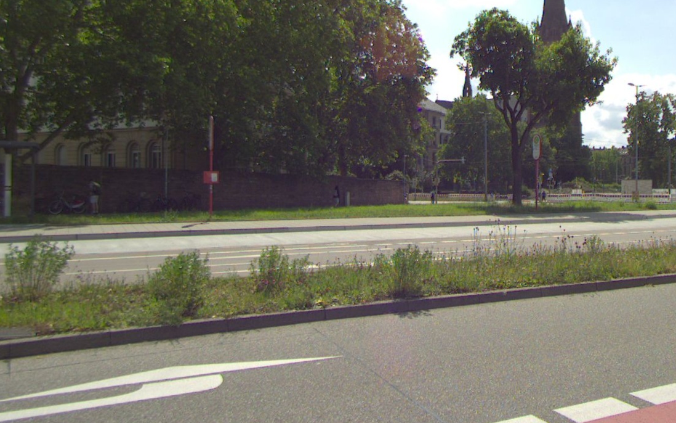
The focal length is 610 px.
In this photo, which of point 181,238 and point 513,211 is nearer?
point 181,238

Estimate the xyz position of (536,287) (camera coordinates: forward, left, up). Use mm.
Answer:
(7604, -2555, -940)

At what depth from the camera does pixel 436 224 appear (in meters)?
21.4

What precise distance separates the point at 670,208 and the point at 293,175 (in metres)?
25.0

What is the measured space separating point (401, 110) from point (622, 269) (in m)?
37.1

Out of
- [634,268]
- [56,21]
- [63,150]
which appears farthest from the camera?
[63,150]

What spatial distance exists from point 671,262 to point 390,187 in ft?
157

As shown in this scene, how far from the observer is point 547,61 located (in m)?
31.9

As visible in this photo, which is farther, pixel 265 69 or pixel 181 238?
pixel 265 69

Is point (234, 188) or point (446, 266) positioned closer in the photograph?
point (446, 266)

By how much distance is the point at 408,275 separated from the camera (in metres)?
7.15

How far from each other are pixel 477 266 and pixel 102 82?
100ft

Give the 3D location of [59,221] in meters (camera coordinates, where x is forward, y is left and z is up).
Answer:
(20.30, 8.60, -0.26)

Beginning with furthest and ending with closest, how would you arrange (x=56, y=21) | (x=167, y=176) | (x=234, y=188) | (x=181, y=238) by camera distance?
(x=234, y=188) > (x=167, y=176) > (x=56, y=21) > (x=181, y=238)

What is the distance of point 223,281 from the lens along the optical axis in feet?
25.3

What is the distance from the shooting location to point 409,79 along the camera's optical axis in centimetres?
4540

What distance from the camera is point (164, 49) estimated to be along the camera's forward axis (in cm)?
2791

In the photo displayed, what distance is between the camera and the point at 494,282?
772cm

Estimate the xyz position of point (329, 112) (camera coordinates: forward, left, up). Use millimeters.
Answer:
(49462, 646, 7718)

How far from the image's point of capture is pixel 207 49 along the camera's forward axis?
29.3 meters

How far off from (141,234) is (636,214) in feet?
68.5

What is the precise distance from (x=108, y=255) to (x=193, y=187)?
23950 mm

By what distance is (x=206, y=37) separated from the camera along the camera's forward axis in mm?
31596
